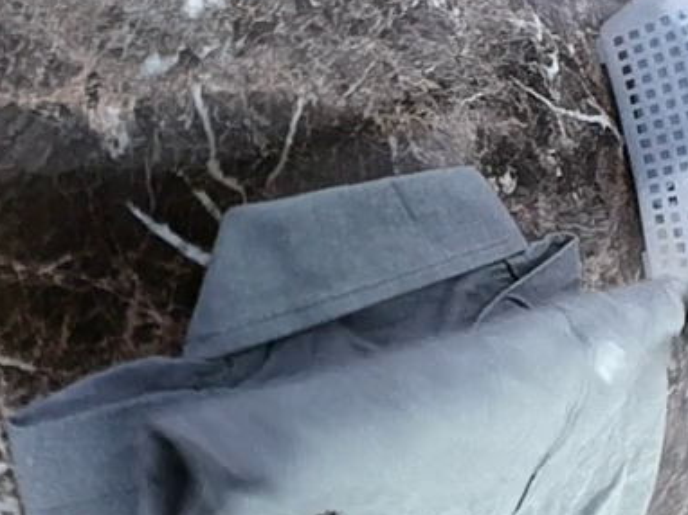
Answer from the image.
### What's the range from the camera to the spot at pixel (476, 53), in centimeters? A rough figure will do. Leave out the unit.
30

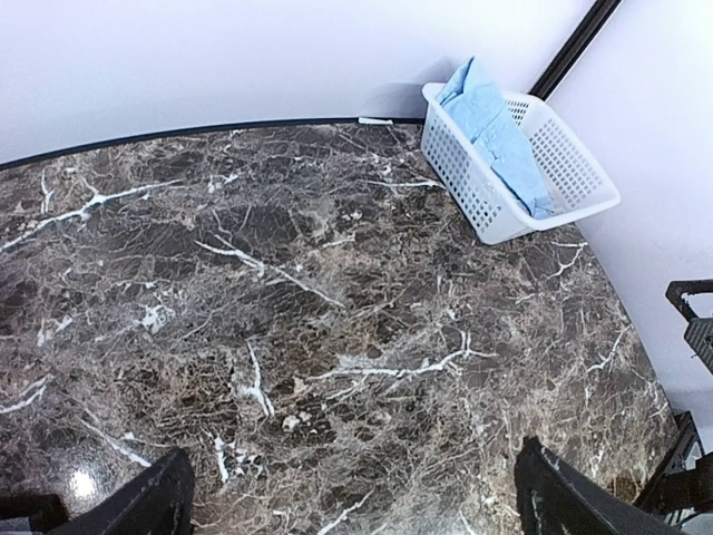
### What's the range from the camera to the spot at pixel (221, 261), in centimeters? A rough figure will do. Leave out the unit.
38

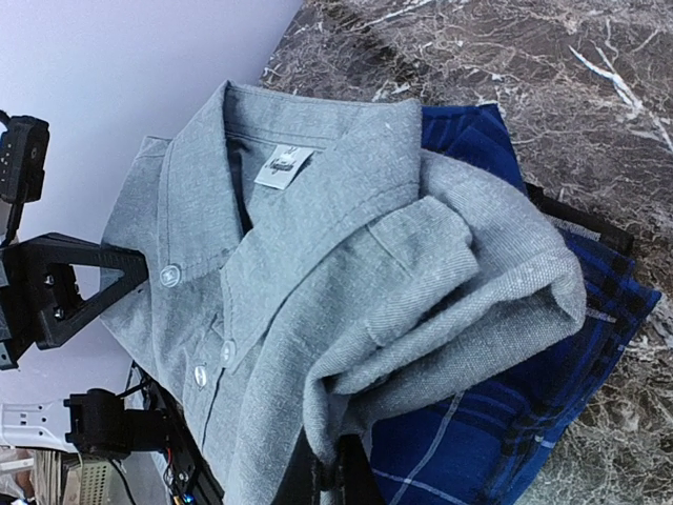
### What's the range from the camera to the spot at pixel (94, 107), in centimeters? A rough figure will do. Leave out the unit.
43

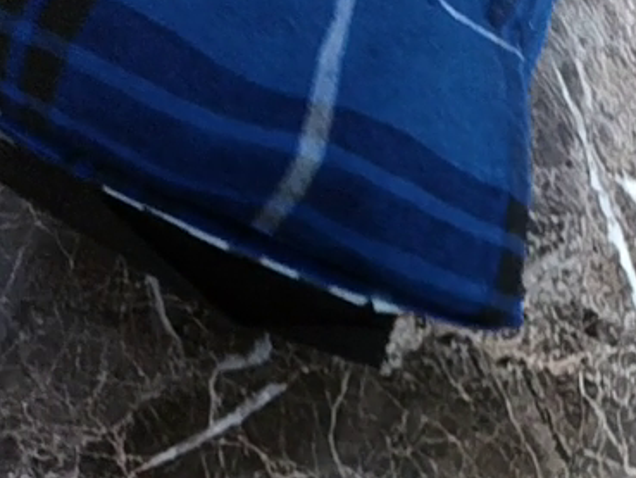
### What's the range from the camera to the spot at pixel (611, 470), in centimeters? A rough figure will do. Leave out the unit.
17

